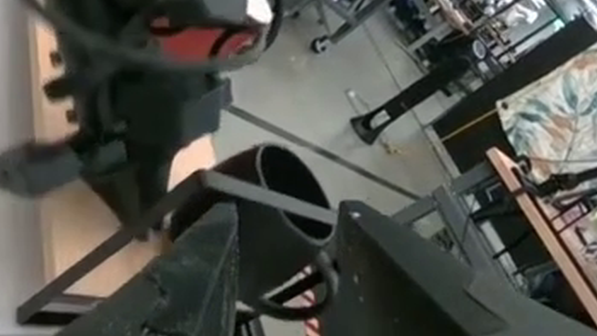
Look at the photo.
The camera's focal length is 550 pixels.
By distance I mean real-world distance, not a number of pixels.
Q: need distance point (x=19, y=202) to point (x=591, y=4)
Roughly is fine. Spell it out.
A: Sixteen feet
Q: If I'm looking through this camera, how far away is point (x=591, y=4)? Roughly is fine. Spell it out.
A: Fifteen feet
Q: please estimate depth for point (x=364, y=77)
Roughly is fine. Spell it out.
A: Sixteen feet
